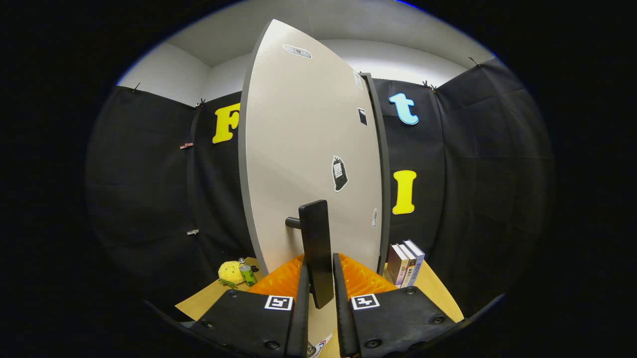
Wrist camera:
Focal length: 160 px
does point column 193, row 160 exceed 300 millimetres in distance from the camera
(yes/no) Yes.
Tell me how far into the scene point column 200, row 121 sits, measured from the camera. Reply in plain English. Approximately 800 millimetres.
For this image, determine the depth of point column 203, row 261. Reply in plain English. About 735 millimetres.
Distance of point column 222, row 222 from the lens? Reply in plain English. Looks like 780 millimetres.
